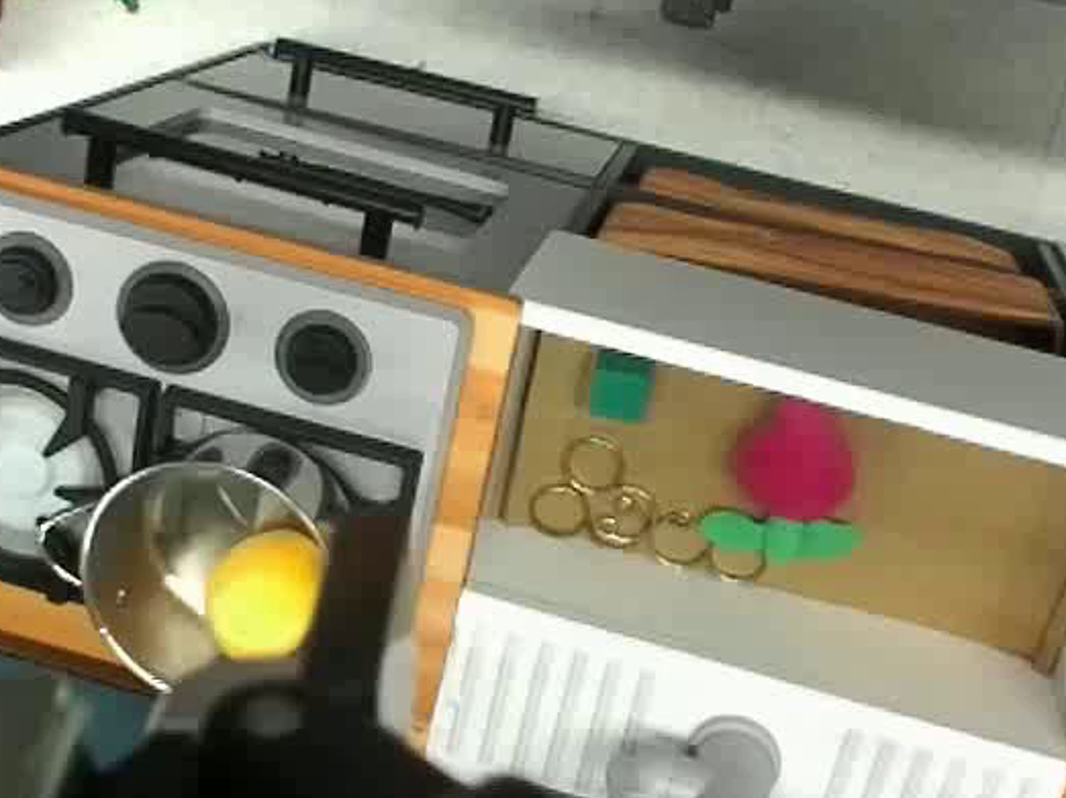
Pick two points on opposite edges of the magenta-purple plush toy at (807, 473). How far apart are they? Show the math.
True size ≈ 6.6 cm
Edge pixels: (756, 425), (843, 506)
Size in pixels = sqrt((843 - 756)^2 + (506 - 425)^2) = 119 px
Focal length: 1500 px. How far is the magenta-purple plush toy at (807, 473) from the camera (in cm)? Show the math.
Distance from the camera = focal length * true size / size in pixels = 1500 * 6.6 / 119 = 83.2 cm
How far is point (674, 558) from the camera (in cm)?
87.2
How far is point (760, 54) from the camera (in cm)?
127.6
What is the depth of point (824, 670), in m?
0.788
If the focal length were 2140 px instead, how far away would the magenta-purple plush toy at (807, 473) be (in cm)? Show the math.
Distance from the camera = focal length * true size / size in pixels = 2140 * 6.6 / 119 = 118.7 cm
